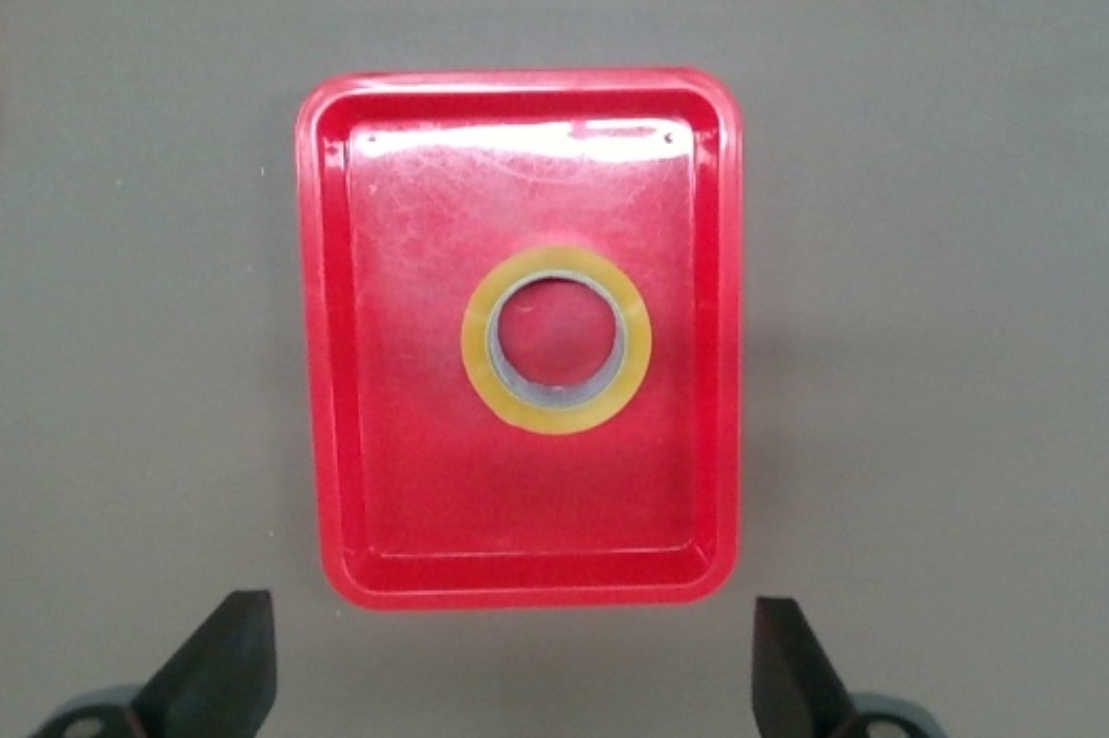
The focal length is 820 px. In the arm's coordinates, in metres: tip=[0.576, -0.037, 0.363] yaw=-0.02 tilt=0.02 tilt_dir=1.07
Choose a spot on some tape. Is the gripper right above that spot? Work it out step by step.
Tape: at (534, 405)
Where the gripper would land: (547, 356)
Gap right in the picture: about -0.008 m
Gap up in the picture: about -0.022 m
Picture right, in the arm's axes = (cos(yaw), sin(yaw)) = (cos(-0.02), sin(-0.02)) = (1.000, -0.020)
Picture up, in the arm's axes = (-sin(yaw), cos(yaw)) = (0.020, 1.000)
Move = gap right * picture right + gap up * picture up = -0.008 * (1.000, -0.020) + (-0.022) * (0.020, 1.000) = (-0.008, -0.022) m
New position = tip + move = (0.576, -0.037) + (-0.008, -0.022) = (0.568, -0.059) m
Distance to move = sqrt((-0.008)^2 + (-0.022)^2) = 0.023 m
Lined up (within 0.02 m)? 0.023 >= 0.02, so no
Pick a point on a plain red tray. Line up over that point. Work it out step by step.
Plain red tray: at (435, 178)
Where the gripper would land: (547, 356)
Gap right in the picture: about -0.069 m
Gap up in the picture: about 0.114 m
Picture right, in the arm's axes = (cos(yaw), sin(yaw)) = (cos(-0.02), sin(-0.02)) = (1.000, -0.020)
Picture up, in the arm's axes = (-sin(yaw), cos(yaw)) = (0.020, 1.000)
Move = gap right * picture right + gap up * picture up = -0.069 * (1.000, -0.020) + 0.114 * (0.020, 1.000) = (-0.067, 0.115) m
New position = tip + move = (0.576, -0.037) + (-0.067, 0.115) = (0.509, 0.078) m
Distance to move = sqrt((-0.067)^2 + 0.115^2) = 0.133 m
Already lined up (within 0.02 m)? 0.133 >= 0.02, so no
